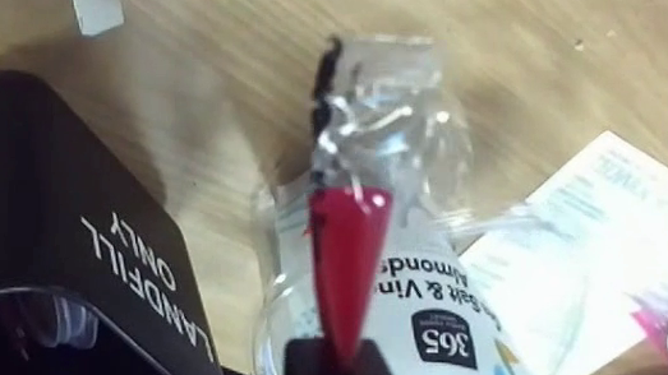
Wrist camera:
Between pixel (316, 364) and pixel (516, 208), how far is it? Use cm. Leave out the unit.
50.5
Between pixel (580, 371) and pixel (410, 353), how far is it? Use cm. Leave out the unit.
38.0
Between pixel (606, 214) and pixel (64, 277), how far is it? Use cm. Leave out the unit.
43.6
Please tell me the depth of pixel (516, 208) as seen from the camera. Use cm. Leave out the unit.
64.7
